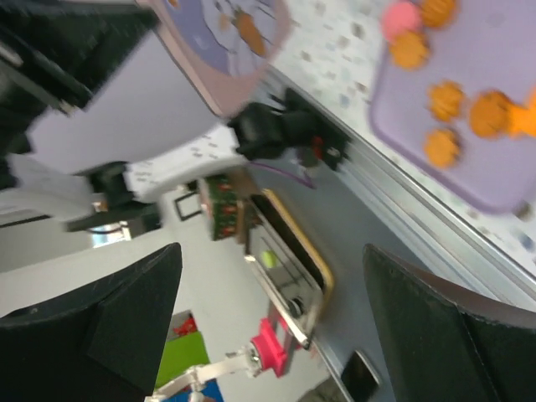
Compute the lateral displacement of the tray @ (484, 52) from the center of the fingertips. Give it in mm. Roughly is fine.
right by 195 mm

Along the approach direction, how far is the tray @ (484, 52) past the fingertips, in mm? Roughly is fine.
221 mm

